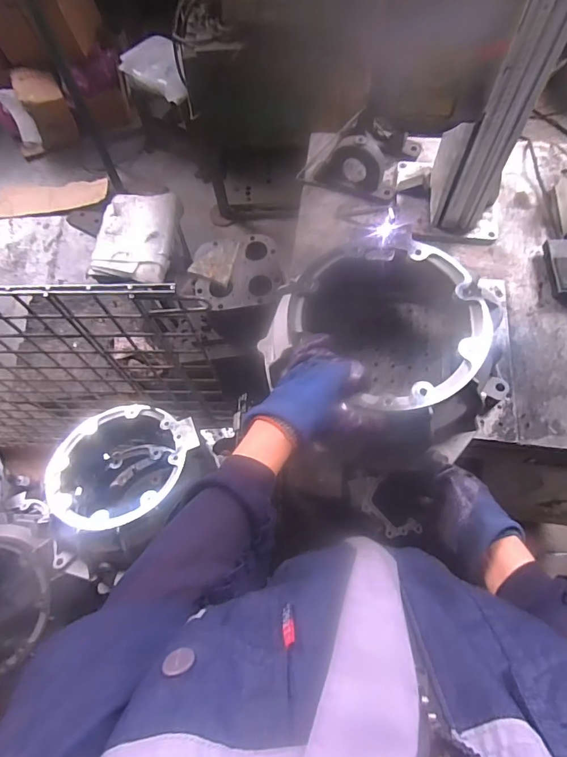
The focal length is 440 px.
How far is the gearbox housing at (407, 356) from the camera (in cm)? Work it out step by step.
Endpoints: (289, 283), (497, 402)
Physical size ≈ 31.9 cm
Size in the image = √((497 - 289)² + (402 - 283)²) = 240 px
Depth = focal length × physical size / size in the image = 440 × 31.9 / 240 = 58.5 cm
